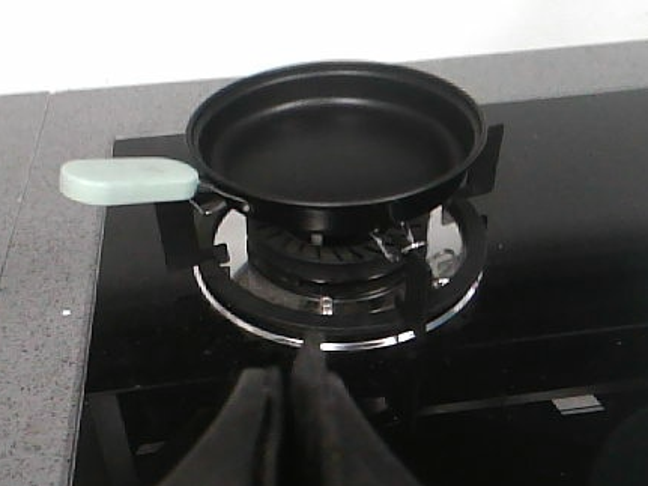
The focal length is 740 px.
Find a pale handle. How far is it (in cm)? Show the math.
Pixel: (151, 179)
Edges: (60, 184), (197, 178)
Span in pixels = √((197 − 60)² + (184 − 178)²) = 137 px
Physical span ≈ 6.1 cm
Distance from the camera = focal length × physical span / span in pixels = 740 × 6.1 / 137 = 32.9 cm
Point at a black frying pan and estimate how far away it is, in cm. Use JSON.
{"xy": [342, 149], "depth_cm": 44.4}
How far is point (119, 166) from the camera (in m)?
0.329
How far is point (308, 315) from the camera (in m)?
0.393
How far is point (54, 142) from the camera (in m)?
0.586
